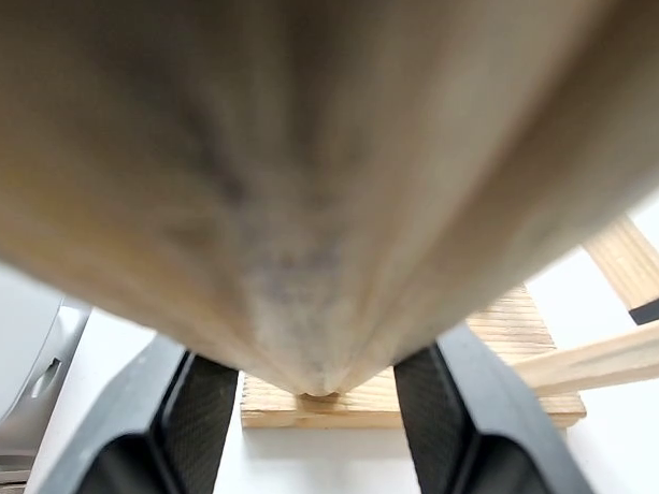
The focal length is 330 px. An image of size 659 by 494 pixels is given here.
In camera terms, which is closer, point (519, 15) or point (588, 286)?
point (519, 15)

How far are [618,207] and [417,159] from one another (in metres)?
0.025

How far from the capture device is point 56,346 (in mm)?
223

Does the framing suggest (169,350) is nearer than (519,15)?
No

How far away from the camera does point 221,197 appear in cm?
3.6

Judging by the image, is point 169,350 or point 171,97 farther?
point 169,350

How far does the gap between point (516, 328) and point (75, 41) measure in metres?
0.238

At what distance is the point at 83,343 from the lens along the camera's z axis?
22.7 centimetres

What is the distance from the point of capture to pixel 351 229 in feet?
0.130

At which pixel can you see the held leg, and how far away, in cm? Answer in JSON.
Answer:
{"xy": [311, 172], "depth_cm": 3.4}

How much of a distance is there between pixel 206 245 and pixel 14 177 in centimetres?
2.0

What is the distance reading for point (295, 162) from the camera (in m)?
0.033

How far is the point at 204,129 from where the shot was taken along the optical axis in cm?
3.2

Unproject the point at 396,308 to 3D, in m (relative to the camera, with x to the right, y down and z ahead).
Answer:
(0.011, 0.010, 0.055)

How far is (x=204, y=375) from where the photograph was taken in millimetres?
66

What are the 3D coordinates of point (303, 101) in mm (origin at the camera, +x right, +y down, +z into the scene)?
(-2, -13, 30)

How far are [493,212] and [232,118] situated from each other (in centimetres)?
3.0

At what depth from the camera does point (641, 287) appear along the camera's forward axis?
12.30 inches
